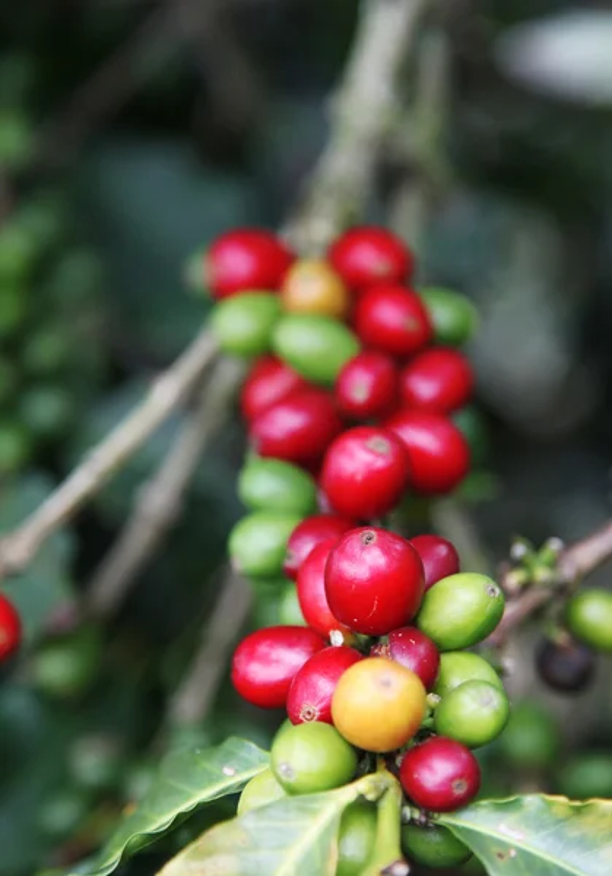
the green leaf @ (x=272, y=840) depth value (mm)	224
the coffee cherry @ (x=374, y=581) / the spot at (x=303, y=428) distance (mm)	66
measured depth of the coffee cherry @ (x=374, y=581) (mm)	237
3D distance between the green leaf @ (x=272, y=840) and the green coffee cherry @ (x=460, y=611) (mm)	45
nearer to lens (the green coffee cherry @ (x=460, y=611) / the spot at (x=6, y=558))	green coffee cherry @ (x=460, y=611)
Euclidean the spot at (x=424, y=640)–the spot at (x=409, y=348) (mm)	88
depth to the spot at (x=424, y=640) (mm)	244
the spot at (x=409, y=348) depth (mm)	318
